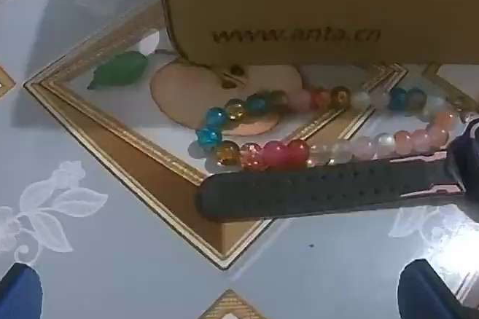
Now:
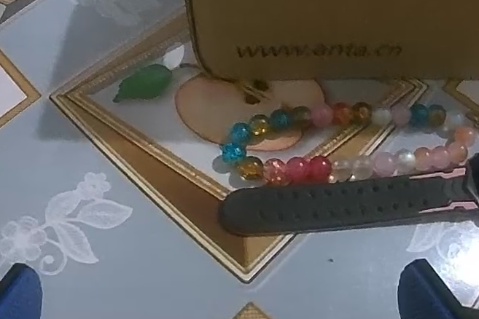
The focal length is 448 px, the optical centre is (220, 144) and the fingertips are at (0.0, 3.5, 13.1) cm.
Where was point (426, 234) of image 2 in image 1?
[409, 218]
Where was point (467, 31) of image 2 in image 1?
[446, 14]
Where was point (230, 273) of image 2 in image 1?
[207, 260]
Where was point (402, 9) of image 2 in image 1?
out of view
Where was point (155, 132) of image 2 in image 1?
[130, 118]
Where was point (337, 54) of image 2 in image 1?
[315, 39]
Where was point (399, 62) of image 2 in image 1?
[379, 47]
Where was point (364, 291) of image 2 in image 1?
[347, 277]
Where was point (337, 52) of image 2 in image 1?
[315, 37]
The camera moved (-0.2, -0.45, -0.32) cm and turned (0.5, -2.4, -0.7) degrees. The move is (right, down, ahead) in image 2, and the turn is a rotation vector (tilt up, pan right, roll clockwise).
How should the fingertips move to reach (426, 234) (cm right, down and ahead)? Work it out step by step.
Match in image 1: (409, 218)
Lens distortion: too large to triangulate
Estimated depth ~ 16.7 cm
Right of the camera ~ 8.4 cm
Down from the camera ~ 3.7 cm
Offset = (right, down, depth) - fingertips = (8.4, 3.7, 16.7) - (0.0, 3.5, 13.1) = (8.4, 0.2, 3.6) cm
Between the fingers? no
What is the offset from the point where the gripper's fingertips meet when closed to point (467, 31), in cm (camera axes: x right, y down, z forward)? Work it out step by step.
Match in image 1: (446, 14)
Lens distortion: noticeable, but triangulation still works here
Without the rotation = (446, 14) rotated by (-0.5, 2.4, 0.7) degrees = (471, 18)
Parallax in y = 18 - 31 = -13 px
Pixels from centre = 18 - 144 = -126 px
Depth = (focal length * move down - pixels from centre * move ahead) / parallax = (448 * (-0.45) - (-126) * (-0.32)) / (-13) = (-201.6 - 40.32) / (-13) = -241.92 / (-13) = 18.6 cm
Right of the camera ~ 11.8 cm
Down from the camera ~ -5.4 cm
Offset = (right, down, depth) - fingertips = (11.8, -5.4, 18.6) - (0.0, 3.5, 13.1) = (11.8, -8.9, 5.5) cm
Between the fingers? no
